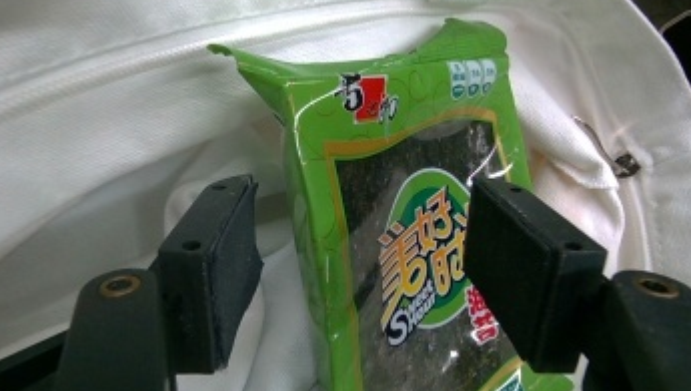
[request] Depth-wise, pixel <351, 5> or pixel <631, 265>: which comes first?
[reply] Pixel <351, 5>
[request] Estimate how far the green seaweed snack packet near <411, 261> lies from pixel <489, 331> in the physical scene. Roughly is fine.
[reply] 4 centimeters
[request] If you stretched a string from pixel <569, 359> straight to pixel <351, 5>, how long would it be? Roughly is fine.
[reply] 12 centimeters
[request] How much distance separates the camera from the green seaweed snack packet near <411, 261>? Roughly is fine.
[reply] 13 centimeters
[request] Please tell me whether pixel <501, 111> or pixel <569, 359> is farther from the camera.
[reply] Pixel <501, 111>
